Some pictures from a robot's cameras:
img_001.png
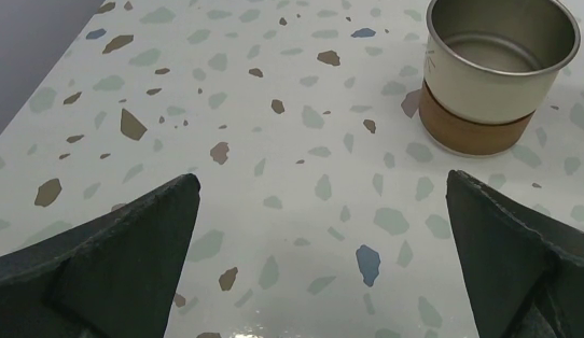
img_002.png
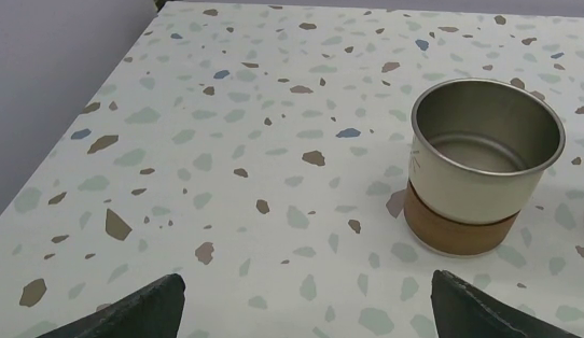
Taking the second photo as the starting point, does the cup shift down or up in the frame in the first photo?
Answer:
Up.
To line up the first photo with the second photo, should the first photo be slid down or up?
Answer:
Down.
